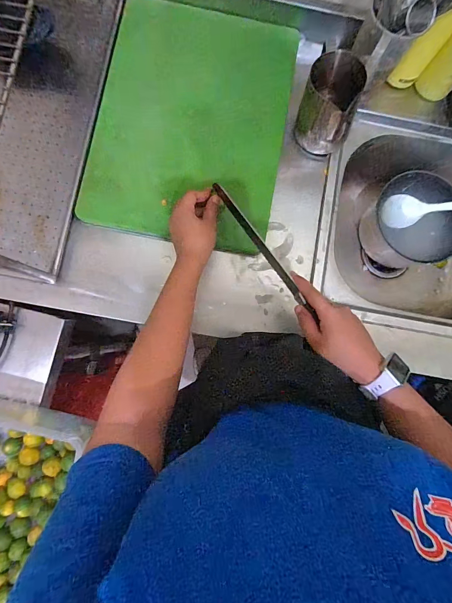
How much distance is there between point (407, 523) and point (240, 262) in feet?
1.24

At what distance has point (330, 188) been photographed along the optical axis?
20.37 inches

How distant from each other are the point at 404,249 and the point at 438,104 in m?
0.25

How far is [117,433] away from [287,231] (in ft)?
1.23

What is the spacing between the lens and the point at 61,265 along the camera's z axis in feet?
1.59

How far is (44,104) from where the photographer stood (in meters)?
0.51

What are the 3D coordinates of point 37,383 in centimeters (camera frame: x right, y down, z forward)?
(-30.9, 13.4, 53.4)

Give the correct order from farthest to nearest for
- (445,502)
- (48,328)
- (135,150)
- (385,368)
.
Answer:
1. (48,328)
2. (135,150)
3. (385,368)
4. (445,502)

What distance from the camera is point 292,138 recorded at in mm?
536

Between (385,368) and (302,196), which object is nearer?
(385,368)

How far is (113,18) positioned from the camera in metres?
0.53

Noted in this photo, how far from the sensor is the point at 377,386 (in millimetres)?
355

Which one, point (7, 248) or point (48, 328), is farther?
point (48, 328)

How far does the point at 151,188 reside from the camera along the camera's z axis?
0.49 metres

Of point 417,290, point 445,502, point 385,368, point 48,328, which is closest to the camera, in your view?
point 445,502

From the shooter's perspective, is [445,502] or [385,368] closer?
[445,502]

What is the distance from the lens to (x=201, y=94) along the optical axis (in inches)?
18.86

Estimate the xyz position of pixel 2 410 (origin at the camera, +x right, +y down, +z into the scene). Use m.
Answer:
(-0.328, 0.160, 0.478)

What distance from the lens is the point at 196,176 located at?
1.634 ft

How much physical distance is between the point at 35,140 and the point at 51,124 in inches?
1.40

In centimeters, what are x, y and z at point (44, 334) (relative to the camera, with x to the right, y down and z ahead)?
(-29.8, 5.4, 53.5)

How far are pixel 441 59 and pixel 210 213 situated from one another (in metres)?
0.43

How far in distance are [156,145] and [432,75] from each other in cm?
45.8
